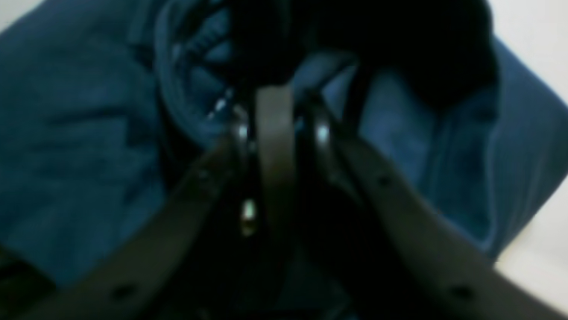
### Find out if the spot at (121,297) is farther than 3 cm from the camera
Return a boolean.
true

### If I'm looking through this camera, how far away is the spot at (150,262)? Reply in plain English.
Somewhere near 6.4 cm.

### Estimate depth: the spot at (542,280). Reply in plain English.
Estimated at 19.7 cm.

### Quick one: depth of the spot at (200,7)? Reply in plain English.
Roughly 16.8 cm.

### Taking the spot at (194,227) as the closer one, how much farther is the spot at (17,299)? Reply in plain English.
My estimate is 20.2 cm.

